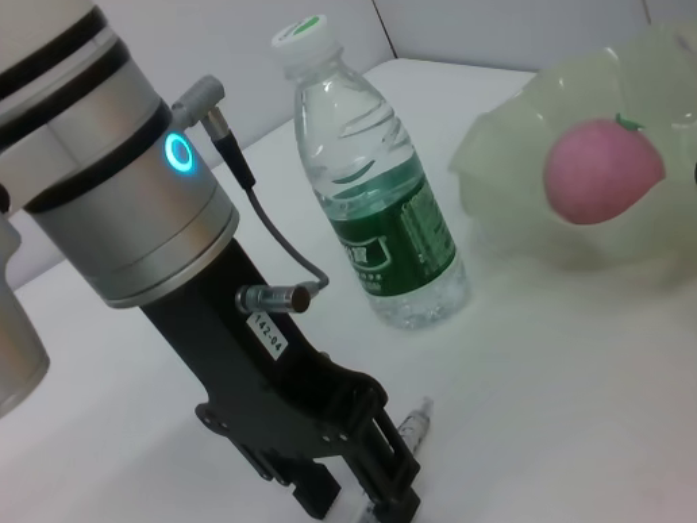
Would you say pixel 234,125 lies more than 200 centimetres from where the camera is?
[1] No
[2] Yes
[1] No
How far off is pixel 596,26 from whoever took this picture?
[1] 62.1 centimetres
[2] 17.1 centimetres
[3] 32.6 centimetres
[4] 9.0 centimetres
[1] 62.1 centimetres
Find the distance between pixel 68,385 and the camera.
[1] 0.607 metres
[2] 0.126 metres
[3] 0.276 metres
[1] 0.607 metres
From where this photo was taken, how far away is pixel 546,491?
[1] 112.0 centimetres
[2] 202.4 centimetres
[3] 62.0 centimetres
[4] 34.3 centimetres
[4] 34.3 centimetres
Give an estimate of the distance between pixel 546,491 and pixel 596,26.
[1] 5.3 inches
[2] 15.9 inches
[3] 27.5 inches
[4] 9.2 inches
[2] 15.9 inches
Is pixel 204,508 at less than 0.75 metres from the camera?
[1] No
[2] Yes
[2] Yes
